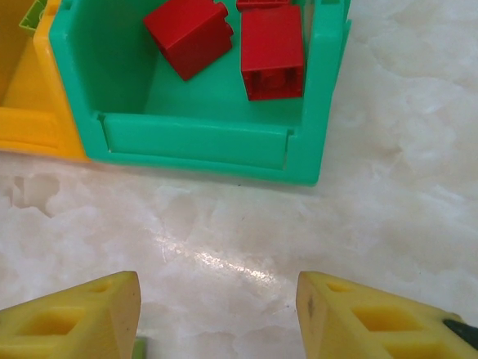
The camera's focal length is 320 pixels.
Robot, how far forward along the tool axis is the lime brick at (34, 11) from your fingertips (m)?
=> 0.189 meters.
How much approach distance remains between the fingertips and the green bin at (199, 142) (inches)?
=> 2.9 inches.
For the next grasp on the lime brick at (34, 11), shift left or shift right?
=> Left.
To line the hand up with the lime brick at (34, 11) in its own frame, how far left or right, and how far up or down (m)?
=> 0.132 meters to the left, 0.073 meters up.
